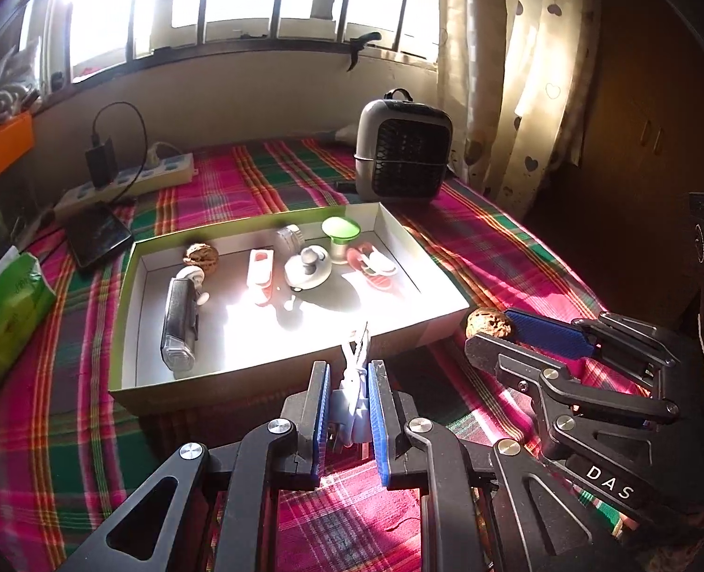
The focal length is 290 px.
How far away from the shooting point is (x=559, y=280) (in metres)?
0.306

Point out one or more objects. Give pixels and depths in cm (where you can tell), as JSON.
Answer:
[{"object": "open box", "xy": [437, 286], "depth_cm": 22.5}, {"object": "green tissue pack", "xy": [5, 305]}, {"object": "black charger", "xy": [101, 163]}, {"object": "dark phone-like slab", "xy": [98, 237]}, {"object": "grey fan heater", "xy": [402, 150], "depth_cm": 30.7}]

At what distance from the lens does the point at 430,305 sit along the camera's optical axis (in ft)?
0.779

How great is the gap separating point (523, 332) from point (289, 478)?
141 millimetres

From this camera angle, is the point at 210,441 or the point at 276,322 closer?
the point at 210,441

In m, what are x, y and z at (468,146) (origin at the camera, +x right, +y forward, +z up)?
(0.218, 0.467, 0.262)

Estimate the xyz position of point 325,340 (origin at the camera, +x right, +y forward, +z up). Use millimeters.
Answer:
(-19, 201, -39)

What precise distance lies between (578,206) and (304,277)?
3.222 ft

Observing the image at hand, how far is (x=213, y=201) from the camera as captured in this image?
12.35 inches

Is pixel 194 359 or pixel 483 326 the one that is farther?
pixel 194 359

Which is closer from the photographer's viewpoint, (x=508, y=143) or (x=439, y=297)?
(x=439, y=297)

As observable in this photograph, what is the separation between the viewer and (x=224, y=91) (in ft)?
1.352

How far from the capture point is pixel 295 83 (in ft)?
1.522

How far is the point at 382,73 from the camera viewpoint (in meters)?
0.516

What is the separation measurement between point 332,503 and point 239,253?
0.219 metres

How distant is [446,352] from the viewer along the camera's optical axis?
20.9 cm

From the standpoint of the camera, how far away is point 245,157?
443 mm

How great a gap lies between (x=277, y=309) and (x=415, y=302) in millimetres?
113
